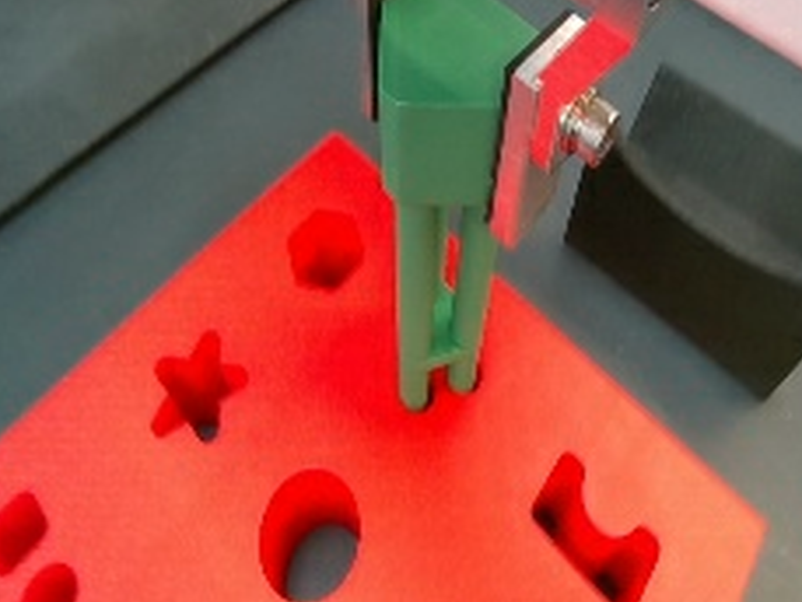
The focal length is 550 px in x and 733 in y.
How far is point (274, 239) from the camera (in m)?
0.25
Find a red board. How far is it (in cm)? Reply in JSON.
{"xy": [530, 533], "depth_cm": 19.2}
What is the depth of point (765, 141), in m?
0.31
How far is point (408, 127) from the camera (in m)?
0.13
